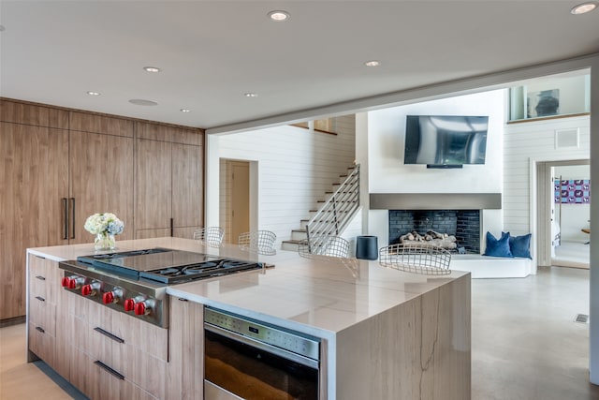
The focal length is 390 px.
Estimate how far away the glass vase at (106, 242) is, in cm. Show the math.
Edge pixels: (94, 241), (115, 241)
True size ≈ 18.5 cm
Size in pixels = 115 - 94 = 21 px
Depth = focal length * true size / size in pixels = 390 * 18.5 / 21 = 343.6 cm
